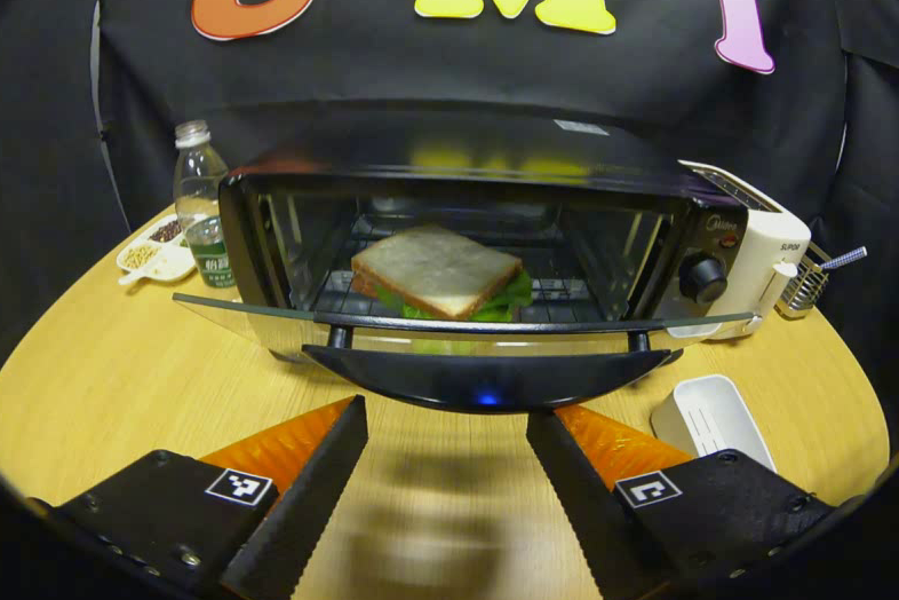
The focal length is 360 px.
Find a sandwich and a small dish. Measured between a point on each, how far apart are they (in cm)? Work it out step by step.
Sandwich: at (437, 271), depth ~ 28.2 cm
Small dish: at (164, 257), depth ~ 37.6 cm
Difference in the image plane ~ 37.9 cm
Depth difference = 37.6 - 28.2 = 9.4 cm
Total distance = sqrt(difference in the image plane**2 + depth difference**2) = sqrt(37.9**2 + 9.4**2) = 39.0 cm
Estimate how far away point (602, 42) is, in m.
0.513
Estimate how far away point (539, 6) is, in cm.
48.2
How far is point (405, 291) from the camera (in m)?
0.265
